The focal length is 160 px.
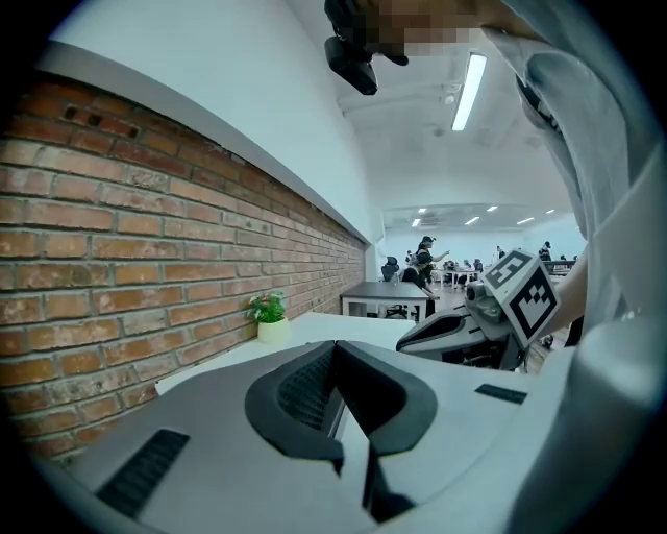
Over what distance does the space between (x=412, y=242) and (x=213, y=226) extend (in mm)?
5069

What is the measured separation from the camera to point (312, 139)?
77.1 cm

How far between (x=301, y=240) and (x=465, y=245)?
534.5cm

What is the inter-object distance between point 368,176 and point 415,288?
7.778 feet

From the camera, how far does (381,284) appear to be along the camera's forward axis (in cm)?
222.6

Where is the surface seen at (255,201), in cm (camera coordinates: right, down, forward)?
(-33.1, -27.2, 59.3)

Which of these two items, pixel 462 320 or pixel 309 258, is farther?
pixel 309 258

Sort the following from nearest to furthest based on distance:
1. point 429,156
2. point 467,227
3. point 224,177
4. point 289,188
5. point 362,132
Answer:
point 224,177, point 289,188, point 362,132, point 429,156, point 467,227

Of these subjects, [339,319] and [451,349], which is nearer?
[451,349]

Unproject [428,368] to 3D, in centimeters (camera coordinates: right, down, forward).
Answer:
(4.3, 4.7, 5.9)

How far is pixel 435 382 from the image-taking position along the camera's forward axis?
1.95 inches

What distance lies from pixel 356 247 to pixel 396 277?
755mm

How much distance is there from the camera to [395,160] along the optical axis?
266.9 cm

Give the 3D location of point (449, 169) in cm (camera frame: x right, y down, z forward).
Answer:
(220.5, -187.6, 236.1)

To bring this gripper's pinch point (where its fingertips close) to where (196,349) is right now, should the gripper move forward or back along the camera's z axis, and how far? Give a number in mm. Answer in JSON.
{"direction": "forward", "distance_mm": 238}

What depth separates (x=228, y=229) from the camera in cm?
48.3

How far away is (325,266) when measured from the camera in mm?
1235

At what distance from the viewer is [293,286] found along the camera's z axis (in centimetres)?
83.6

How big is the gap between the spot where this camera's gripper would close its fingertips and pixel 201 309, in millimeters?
498

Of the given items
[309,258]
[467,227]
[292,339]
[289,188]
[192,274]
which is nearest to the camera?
[192,274]

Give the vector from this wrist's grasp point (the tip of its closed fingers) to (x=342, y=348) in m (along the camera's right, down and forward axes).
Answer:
(-0.003, 0.001, -0.013)

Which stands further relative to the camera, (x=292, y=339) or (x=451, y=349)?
(x=292, y=339)

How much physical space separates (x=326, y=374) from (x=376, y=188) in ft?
10.936

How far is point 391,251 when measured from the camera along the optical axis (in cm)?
479.9

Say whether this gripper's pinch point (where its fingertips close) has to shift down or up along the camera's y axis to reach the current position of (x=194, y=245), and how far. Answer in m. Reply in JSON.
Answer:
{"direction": "up", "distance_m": 0.116}

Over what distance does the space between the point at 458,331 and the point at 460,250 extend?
554.7 cm

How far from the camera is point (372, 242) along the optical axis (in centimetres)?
288.1
